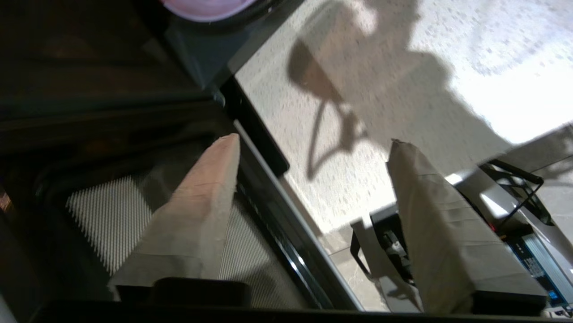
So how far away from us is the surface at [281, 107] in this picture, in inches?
Maybe 13.8in.
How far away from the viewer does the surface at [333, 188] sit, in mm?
It's 351mm away.
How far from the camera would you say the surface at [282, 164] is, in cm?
Approximately 37.0cm.
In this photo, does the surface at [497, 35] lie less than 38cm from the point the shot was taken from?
yes
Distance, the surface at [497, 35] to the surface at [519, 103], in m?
That's roughly 0.063m.
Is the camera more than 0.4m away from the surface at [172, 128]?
no
